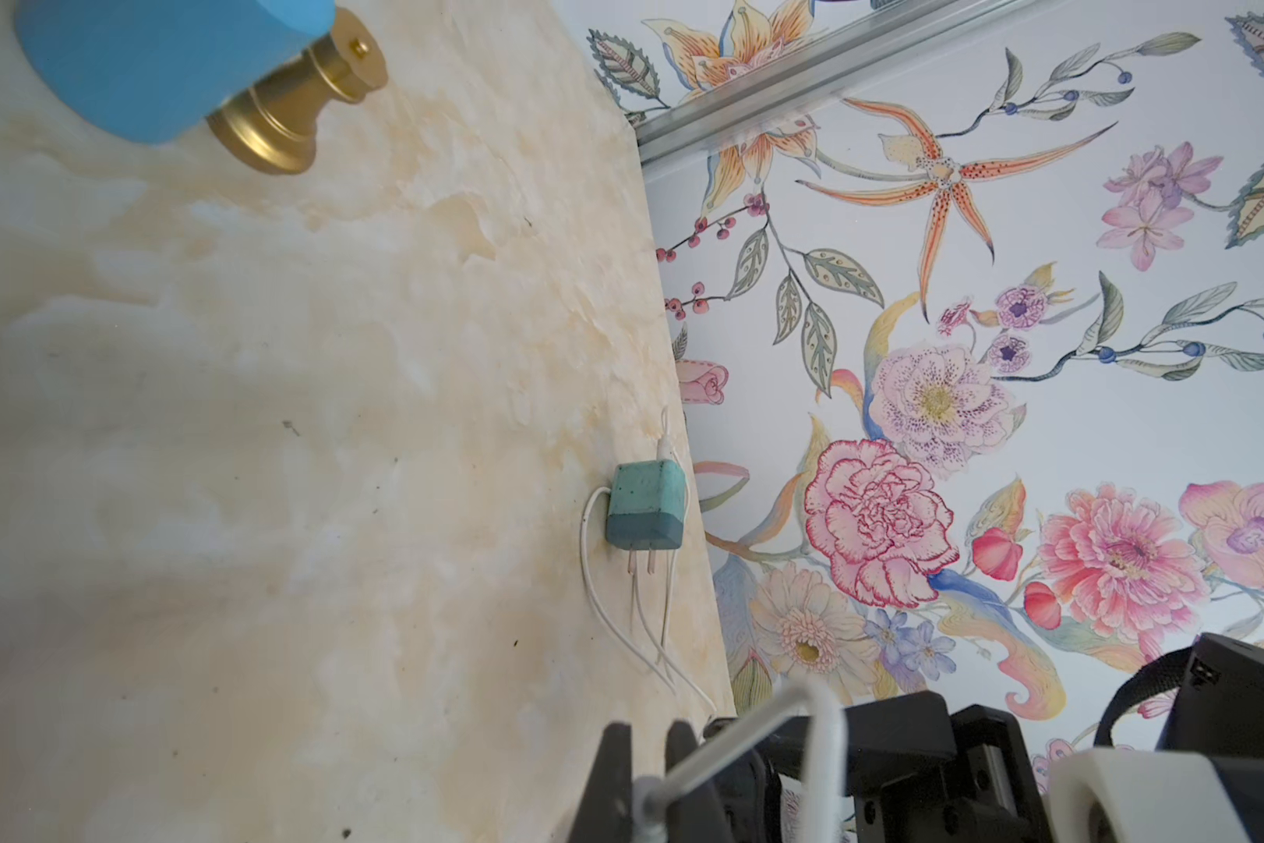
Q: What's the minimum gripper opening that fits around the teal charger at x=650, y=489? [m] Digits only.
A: 0.045
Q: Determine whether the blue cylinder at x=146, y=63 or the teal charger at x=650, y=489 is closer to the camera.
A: blue cylinder
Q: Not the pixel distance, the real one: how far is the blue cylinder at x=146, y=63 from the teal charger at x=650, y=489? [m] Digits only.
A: 0.243
